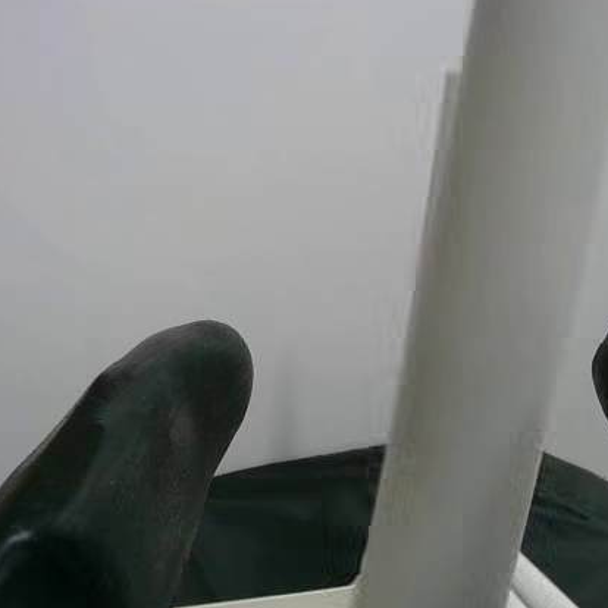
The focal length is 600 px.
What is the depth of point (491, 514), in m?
0.085
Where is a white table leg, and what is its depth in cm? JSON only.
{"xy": [486, 329], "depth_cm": 8.0}
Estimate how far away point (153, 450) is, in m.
0.067
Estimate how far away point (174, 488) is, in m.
0.072
